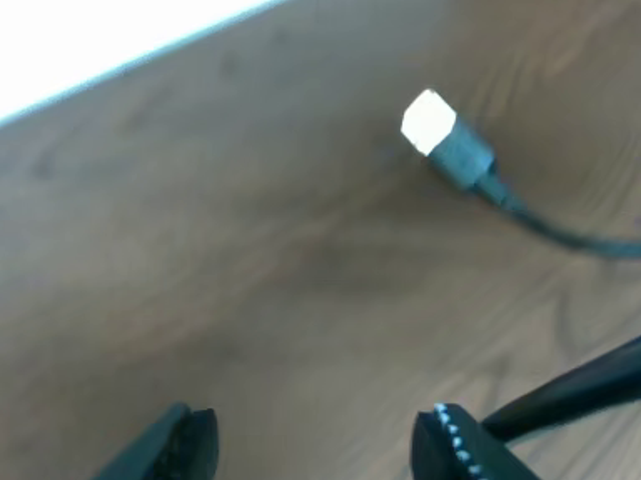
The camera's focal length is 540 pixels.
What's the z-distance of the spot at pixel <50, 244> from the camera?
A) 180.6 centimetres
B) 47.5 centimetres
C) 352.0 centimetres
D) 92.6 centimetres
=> B
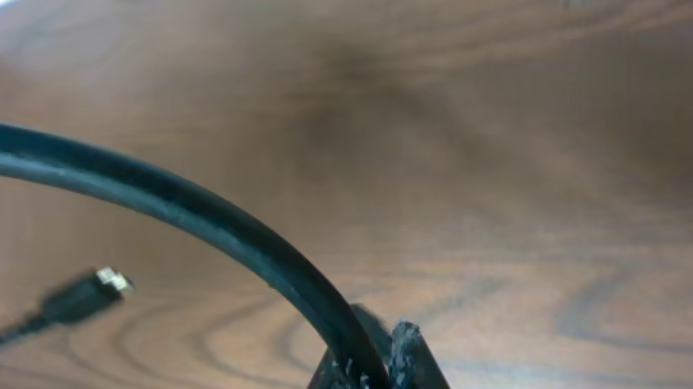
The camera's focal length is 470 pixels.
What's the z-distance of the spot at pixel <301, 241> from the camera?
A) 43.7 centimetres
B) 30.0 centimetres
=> A
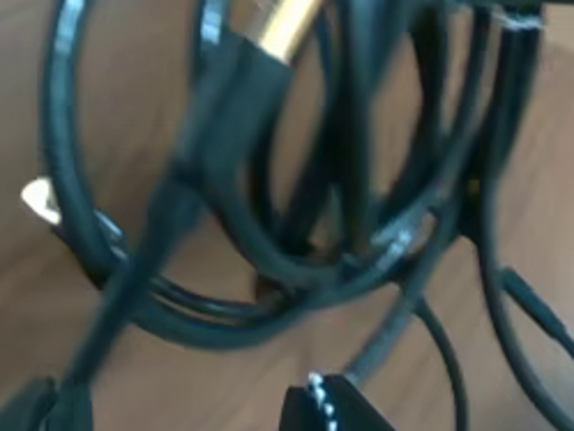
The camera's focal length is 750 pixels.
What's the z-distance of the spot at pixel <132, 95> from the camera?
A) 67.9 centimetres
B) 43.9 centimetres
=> A
